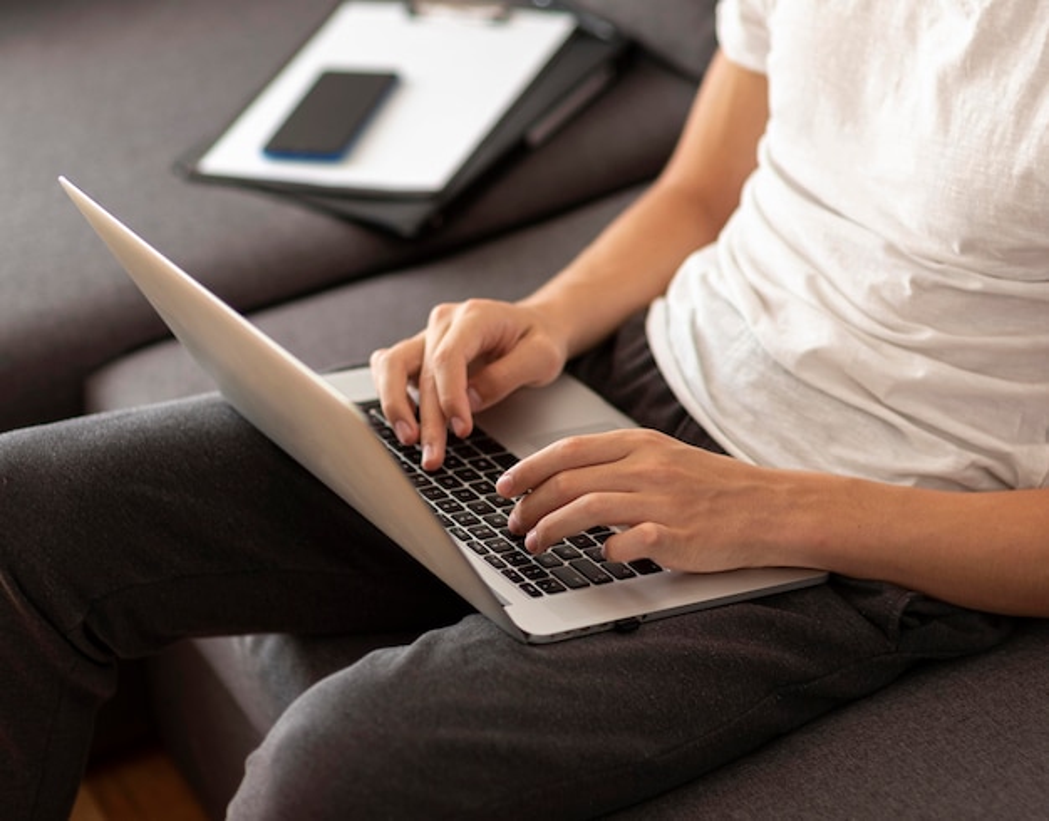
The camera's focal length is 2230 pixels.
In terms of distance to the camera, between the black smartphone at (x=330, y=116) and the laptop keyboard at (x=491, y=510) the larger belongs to the black smartphone.
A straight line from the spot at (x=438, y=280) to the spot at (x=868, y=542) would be 59 cm long.
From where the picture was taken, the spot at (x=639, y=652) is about 122 cm away.
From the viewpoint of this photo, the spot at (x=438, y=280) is 176 cm away.
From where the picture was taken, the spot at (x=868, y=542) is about 126 cm away.
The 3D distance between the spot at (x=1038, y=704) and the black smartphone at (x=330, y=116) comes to 87 cm.
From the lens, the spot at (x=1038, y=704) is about 129 cm away.
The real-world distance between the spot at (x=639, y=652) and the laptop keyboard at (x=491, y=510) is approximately 14 cm.
